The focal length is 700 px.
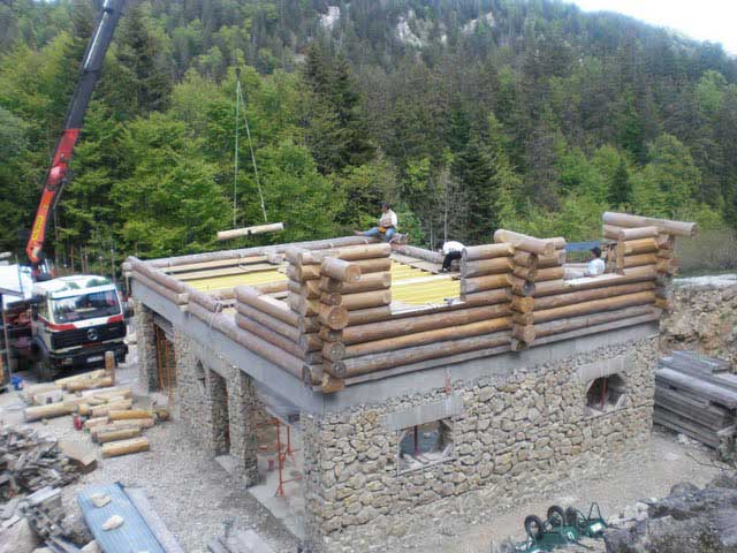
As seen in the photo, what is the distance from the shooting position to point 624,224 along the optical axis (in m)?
13.9

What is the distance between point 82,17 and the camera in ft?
144

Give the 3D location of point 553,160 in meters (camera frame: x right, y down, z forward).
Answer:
(19.07, -11.94, 72.38)

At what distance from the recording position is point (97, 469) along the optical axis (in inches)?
562

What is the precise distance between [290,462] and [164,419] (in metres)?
4.09

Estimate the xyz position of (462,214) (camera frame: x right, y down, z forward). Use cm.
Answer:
(601, -394, 4491)

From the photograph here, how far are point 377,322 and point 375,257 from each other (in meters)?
0.97

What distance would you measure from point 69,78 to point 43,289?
2790cm

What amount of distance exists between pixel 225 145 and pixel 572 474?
31.8 meters

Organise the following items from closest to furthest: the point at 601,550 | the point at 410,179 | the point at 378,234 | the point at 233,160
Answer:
the point at 601,550 < the point at 378,234 < the point at 233,160 < the point at 410,179

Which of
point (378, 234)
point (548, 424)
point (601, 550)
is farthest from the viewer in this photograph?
point (378, 234)

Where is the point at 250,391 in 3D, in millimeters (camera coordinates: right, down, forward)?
(-2194, 2129, 13039)

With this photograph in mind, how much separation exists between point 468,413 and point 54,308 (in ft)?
41.2

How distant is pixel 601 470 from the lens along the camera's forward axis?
1370cm

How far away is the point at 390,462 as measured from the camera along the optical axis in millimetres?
10891

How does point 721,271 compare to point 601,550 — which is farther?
point 721,271

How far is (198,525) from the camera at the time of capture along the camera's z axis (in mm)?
12094

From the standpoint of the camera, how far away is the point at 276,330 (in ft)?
36.3

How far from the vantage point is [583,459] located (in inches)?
527

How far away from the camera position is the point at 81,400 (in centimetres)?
1736

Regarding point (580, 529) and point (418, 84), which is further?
point (418, 84)

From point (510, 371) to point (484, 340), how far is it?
0.97 meters

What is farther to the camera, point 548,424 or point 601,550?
point 548,424
